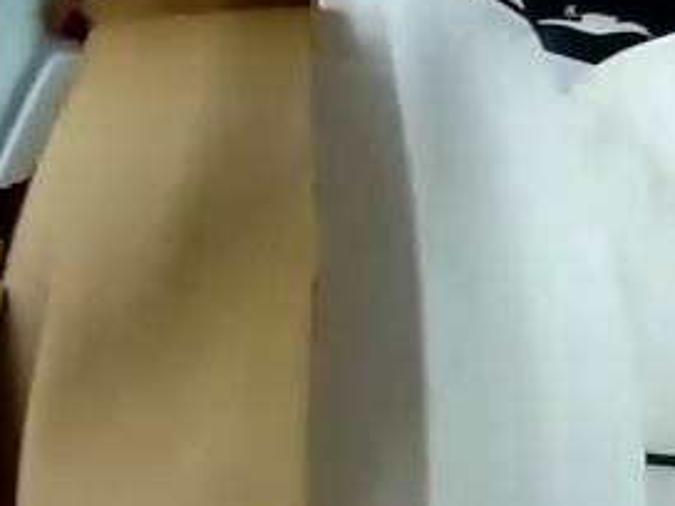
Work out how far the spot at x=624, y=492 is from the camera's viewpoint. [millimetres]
153 millimetres
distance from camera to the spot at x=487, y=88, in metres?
0.238 metres
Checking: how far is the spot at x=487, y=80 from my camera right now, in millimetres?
241 millimetres
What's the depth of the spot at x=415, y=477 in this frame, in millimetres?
156 millimetres
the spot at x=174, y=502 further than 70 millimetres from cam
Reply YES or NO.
YES
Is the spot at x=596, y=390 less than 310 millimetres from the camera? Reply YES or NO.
YES
